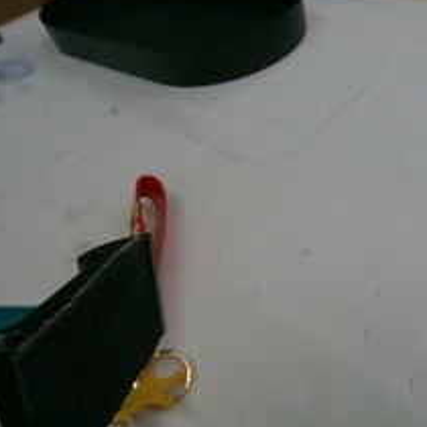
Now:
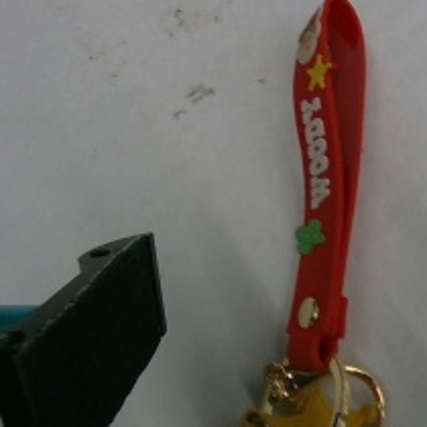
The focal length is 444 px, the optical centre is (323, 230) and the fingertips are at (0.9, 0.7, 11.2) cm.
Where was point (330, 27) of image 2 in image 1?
[149, 192]
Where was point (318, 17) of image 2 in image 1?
[135, 187]
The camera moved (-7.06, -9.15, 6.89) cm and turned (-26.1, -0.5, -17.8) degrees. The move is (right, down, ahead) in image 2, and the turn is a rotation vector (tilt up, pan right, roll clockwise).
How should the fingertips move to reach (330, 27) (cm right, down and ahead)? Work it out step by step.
Match in image 1: (149, 192)
Lens distortion: small
With the camera's turn undone = (149, 192) rotated by (26.1, 0.5, 17.8) degrees = (179, -99)
Parallax in x = 179 - 330 = -151 px
Pixels from centre = 179 - 323 = -144 px
Depth = (focal length × move right - pixels from centre × move ahead) / parallax = (444 × (-7.06) - (-144) × 6.89) / (-151) = (-3134.64 - (-992.16)) / (-151) = -2142.48 / (-151) = 14.2 cm
Right of the camera = (x - centre x) × depth / focal length = (330 - 323) × 14.2 / 444 = 0.2 cm
Down from the camera = (y - centre y) × depth / focal length = (27 - 230) × 14.2 / 444 = -6.5 cm
From the fingertips = (right, down, depth) - fingertips = (0.2, -6.5, 14.2) - (0.9, 0.7, 11.2) = (-0.7, -7.2, 3.0) cm
Would the fingertips close on that exact spot? no
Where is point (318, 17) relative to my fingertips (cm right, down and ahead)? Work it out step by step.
Match in image 1: (135, 187)
Lens distortion: small
With the camera's turn undone = (135, 187) rotated by (26.1, 0.5, 17.8) degrees = (164, -112)
Parallax in x = 164 - 318 = -154 px
Pixels from centre = 164 - 323 = -159 px
Depth = (focal length × move right - pixels from centre × move ahead) / parallax = (444 × (-7.06) - (-159) × 6.89) / (-154) = (-3134.64 - (-1095.51)) / (-154) = -2039.13 / (-154) = 13.2 cm
Right of the camera = (x - centre x) × depth / focal length = (318 - 323) × 13.2 / 444 = -0.1 cm
Down from the camera = (y - centre y) × depth / focal length = (17 - 230) × 13.2 / 444 = -6.3 cm
From the fingertips = (right, down, depth) - fingertips = (-0.1, -6.3, 13.2) - (0.9, 0.7, 11.2) = (-1.0, -7.0, 2.0) cm
Would the fingertips close on that exact spot? no
